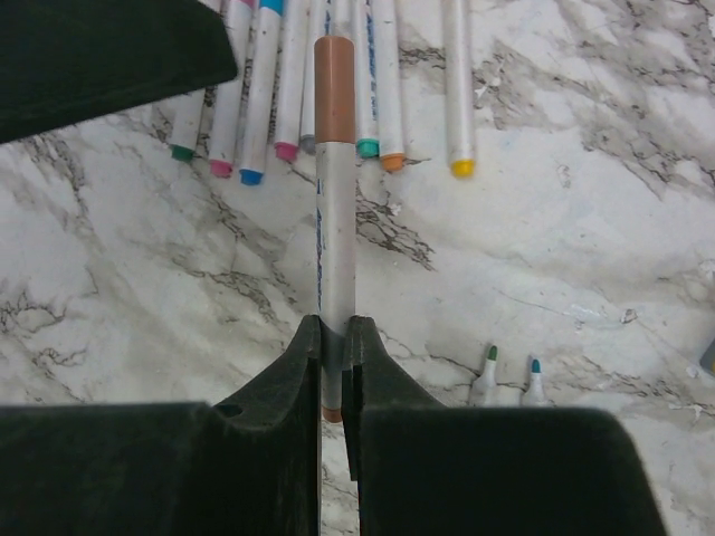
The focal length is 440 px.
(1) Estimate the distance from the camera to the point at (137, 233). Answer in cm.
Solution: Estimated at 25.1 centimeters.
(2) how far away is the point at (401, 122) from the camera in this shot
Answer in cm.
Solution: The depth is 22.4 centimeters.
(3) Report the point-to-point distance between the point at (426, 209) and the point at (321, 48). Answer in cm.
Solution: It comes to 11.9 centimeters.
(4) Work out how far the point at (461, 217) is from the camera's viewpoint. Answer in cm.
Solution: That's 23.1 centimeters.
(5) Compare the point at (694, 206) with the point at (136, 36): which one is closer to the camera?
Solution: The point at (136, 36) sits closer.
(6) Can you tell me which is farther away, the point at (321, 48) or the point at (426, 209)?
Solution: The point at (426, 209) is further.
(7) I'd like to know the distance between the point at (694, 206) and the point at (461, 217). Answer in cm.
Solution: Just about 11.5 centimeters.
